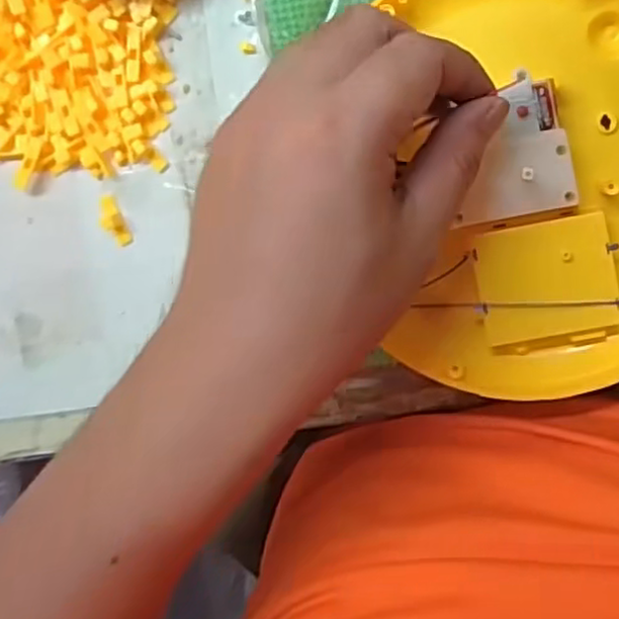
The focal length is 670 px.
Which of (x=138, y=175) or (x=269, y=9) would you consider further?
(x=138, y=175)

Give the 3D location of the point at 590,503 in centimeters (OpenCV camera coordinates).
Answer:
(11.2, 7.5, 27.1)

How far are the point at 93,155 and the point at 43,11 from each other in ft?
0.234

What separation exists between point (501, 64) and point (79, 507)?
8.73 inches

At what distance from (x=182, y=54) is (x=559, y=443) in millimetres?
254

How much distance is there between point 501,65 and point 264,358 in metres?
0.162

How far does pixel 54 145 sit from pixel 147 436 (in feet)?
0.602

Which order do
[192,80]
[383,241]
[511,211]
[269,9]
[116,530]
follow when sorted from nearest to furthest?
[383,241], [116,530], [511,211], [269,9], [192,80]

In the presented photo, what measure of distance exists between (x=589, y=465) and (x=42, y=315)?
0.272 meters

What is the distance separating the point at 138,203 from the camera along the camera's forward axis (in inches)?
13.95

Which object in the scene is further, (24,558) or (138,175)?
(138,175)

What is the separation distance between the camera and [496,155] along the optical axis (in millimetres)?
258

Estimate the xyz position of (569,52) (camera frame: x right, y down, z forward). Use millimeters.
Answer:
(112, -110, 261)

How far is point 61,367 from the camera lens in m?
0.383

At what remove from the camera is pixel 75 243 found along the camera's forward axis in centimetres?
36.8

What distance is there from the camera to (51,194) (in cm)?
36.2

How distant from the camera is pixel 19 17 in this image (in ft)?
1.084

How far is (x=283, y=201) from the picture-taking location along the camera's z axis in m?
0.198

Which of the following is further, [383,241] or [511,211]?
[511,211]

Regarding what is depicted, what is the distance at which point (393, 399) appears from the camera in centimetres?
34.3

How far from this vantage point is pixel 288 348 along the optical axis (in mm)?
208

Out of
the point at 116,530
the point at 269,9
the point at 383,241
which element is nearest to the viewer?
the point at 383,241

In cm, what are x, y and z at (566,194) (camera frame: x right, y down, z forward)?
(10.4, -4.5, 25.6)
